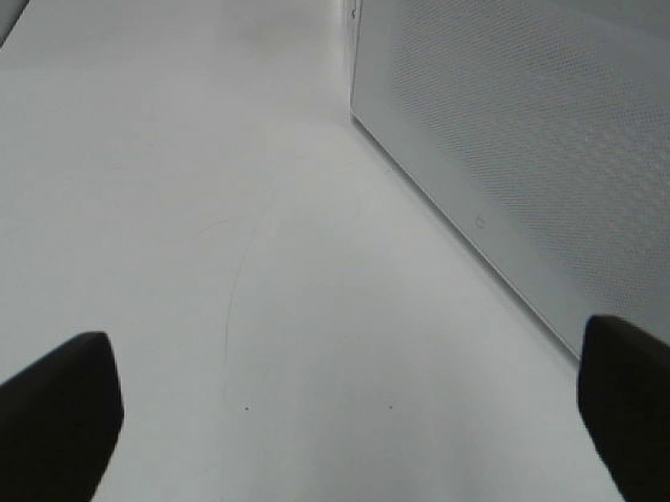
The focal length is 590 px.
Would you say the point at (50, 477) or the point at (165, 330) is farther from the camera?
point at (165, 330)

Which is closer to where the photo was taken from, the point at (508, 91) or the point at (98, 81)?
point at (508, 91)

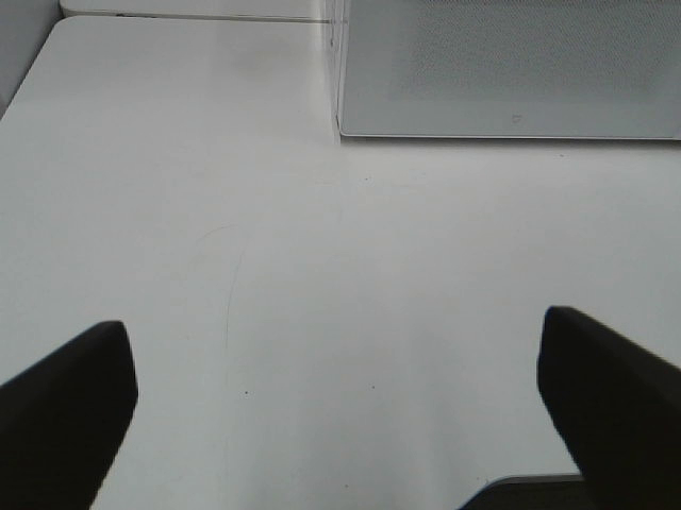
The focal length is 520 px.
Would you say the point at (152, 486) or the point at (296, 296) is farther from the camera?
point at (296, 296)

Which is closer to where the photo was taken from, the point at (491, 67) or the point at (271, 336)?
point at (271, 336)

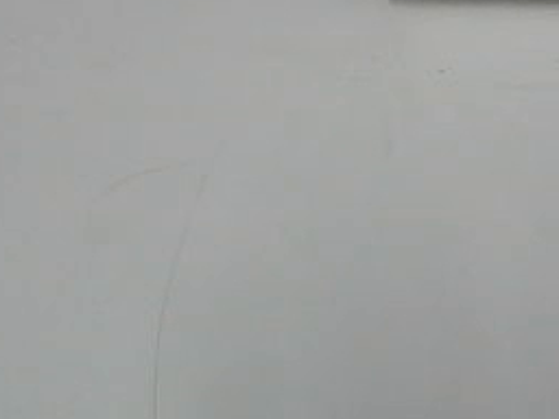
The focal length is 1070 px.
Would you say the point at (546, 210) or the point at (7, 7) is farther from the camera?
point at (7, 7)

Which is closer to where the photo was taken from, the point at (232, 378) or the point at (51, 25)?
point at (232, 378)

